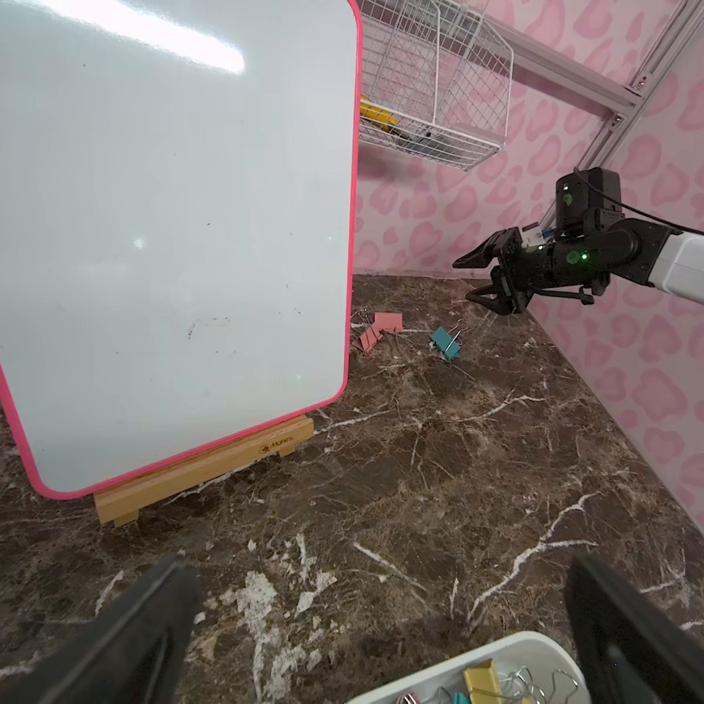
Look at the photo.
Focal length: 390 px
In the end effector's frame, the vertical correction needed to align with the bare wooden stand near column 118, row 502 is 148 millimetres down.
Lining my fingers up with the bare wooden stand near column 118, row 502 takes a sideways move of 204 millimetres left.
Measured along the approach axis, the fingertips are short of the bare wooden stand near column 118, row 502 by 160 millimetres.
